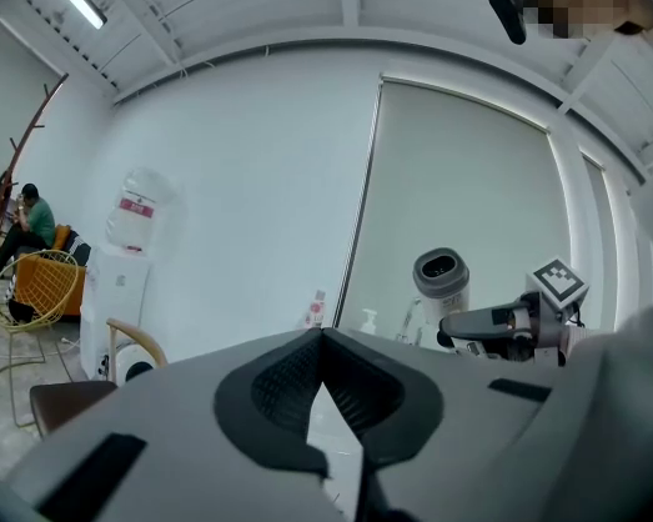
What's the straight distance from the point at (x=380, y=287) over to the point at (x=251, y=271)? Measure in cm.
~60.2 centimetres
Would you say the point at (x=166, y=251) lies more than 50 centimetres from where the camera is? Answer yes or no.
yes
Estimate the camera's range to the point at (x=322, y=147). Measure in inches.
~33.0 inches
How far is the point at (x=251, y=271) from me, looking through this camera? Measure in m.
~0.803 metres
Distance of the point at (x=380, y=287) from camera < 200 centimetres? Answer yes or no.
yes
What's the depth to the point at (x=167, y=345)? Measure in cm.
~81.2 centimetres
